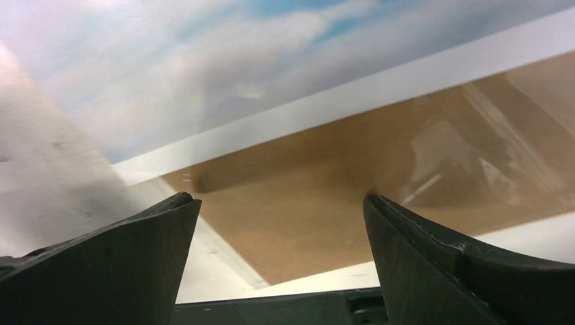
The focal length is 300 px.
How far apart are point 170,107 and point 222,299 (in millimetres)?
158

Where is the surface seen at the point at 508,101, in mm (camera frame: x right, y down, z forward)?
(85, -23, 110)

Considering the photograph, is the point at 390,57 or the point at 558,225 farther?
the point at 558,225

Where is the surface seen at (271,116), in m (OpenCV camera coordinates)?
(-0.006, -0.019, 0.124)

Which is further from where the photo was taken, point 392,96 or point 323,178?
point 323,178

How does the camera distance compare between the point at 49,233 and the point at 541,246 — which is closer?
the point at 541,246

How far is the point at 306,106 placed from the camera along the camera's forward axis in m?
0.119

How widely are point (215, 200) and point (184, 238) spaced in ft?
0.097

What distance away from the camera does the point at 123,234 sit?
0.088m

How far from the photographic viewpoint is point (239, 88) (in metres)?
0.118

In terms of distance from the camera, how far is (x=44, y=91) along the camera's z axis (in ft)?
0.418

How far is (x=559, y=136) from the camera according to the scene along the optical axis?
0.117 metres

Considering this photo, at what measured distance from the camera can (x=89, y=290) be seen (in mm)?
68

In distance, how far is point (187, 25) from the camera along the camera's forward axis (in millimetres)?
105

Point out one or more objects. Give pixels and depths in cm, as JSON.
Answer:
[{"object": "brown board", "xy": [325, 210], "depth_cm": 15.3}]

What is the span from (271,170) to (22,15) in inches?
4.46

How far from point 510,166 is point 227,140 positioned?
125mm

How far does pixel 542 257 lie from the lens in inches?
6.35
